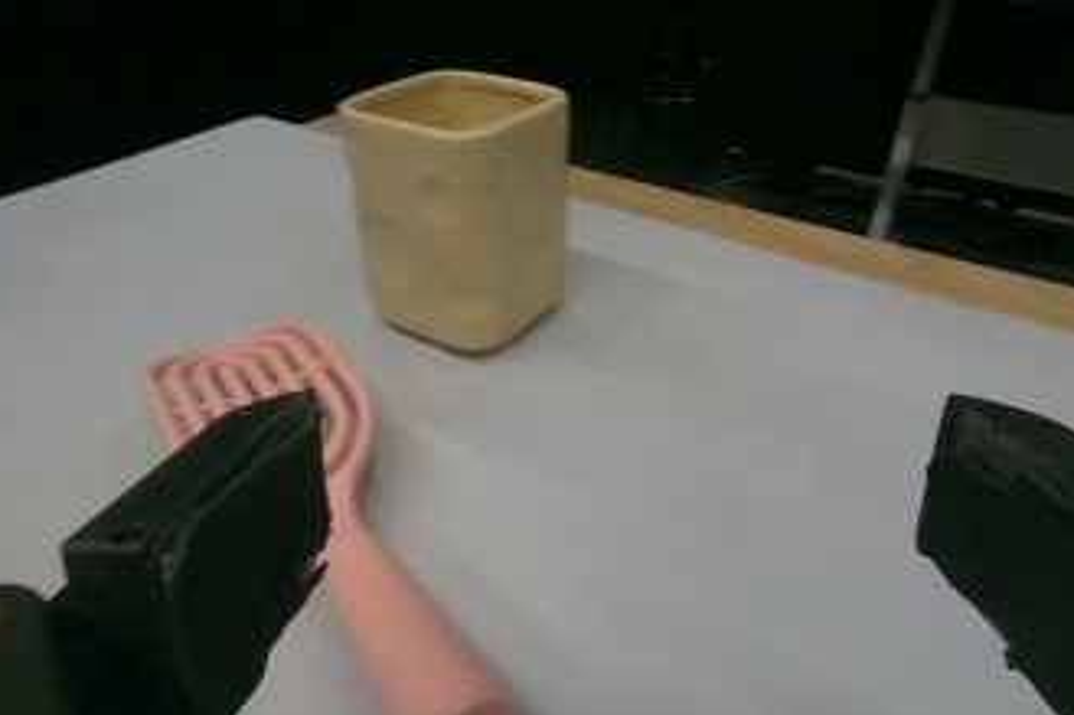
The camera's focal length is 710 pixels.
Pushing the cup to the pink hairbrush moves it, in depth from the camera, closer
In this shot, the vertical image direction of the cup with respect to the pink hairbrush is up.
